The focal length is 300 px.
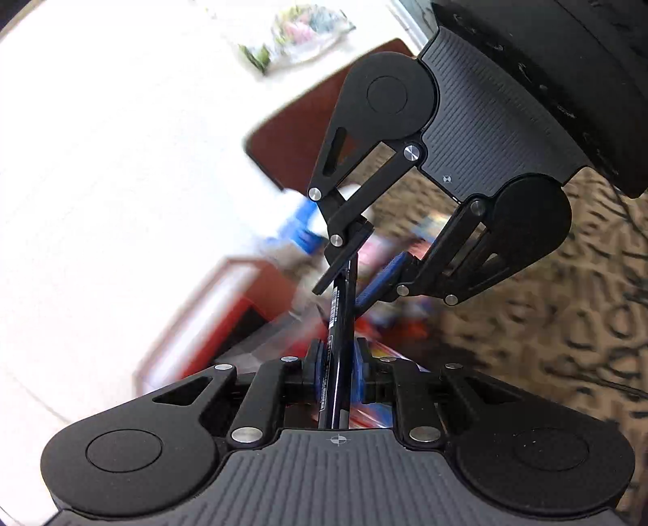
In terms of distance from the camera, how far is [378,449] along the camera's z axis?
0.181 feet

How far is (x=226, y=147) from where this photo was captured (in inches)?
22.12

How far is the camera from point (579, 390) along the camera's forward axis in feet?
0.504

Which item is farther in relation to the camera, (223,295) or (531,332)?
(223,295)

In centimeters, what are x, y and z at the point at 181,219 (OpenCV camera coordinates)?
(-28.8, -10.3, 50.3)

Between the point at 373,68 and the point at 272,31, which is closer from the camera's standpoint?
the point at 373,68

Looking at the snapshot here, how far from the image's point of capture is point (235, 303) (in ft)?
1.218

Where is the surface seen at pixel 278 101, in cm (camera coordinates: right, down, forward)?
(-14.3, -42.4, 64.5)

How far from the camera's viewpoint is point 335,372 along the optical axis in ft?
0.404

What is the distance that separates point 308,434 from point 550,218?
0.135 metres

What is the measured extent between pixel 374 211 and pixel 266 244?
0.209 meters

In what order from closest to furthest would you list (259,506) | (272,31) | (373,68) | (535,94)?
(259,506) → (535,94) → (373,68) → (272,31)

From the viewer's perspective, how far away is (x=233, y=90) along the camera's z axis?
567 mm

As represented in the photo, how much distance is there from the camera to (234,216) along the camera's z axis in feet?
1.887

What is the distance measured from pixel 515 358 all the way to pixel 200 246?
20.73 inches

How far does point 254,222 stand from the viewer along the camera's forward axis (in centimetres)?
60.5

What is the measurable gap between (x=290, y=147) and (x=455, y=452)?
0.690m
